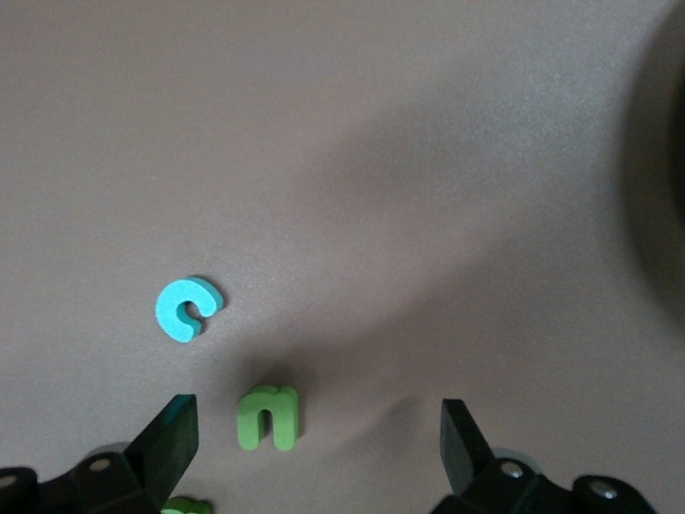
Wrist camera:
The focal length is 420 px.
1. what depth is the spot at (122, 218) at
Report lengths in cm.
I'd estimate 17.1 centimetres.
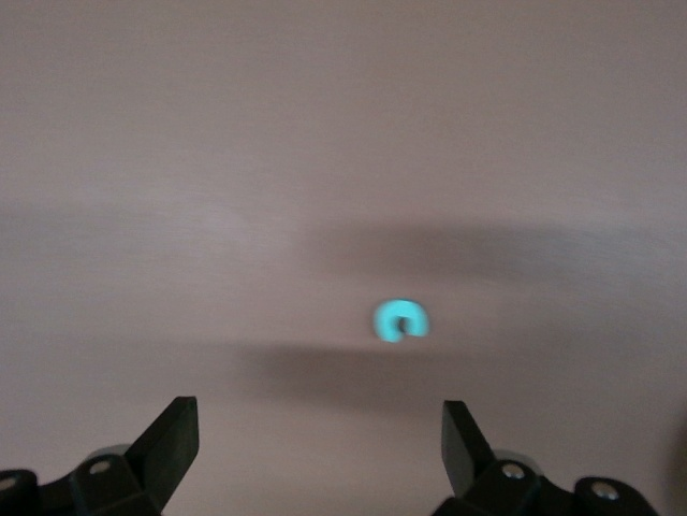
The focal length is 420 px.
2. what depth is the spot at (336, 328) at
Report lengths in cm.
I'd estimate 23.4 centimetres.
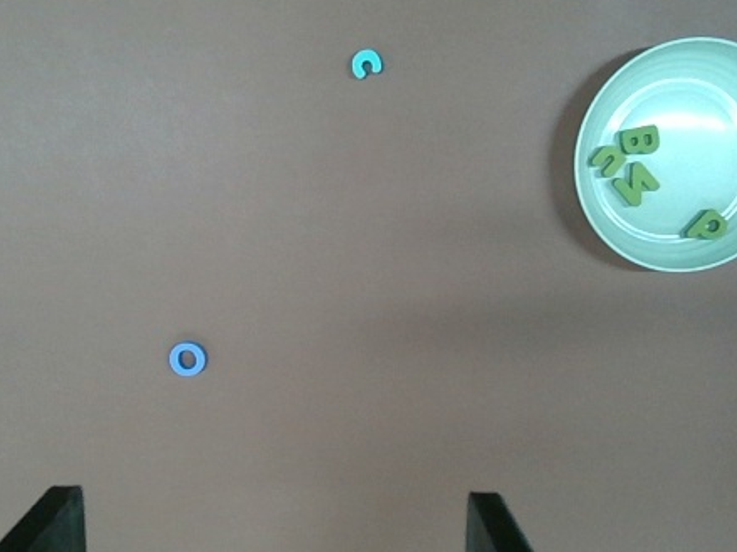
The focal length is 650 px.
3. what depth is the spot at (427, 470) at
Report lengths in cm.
I'd estimate 63.5 centimetres.
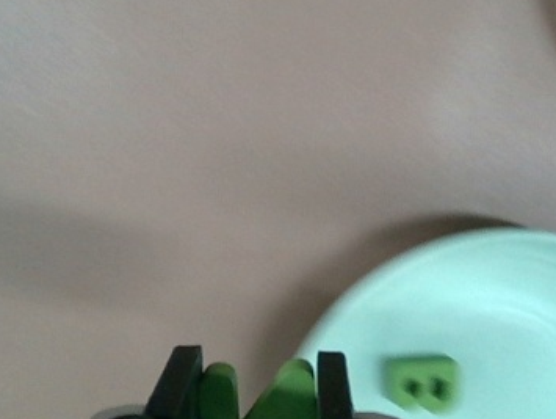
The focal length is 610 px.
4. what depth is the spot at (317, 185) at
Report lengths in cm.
I'd estimate 26.9 centimetres.
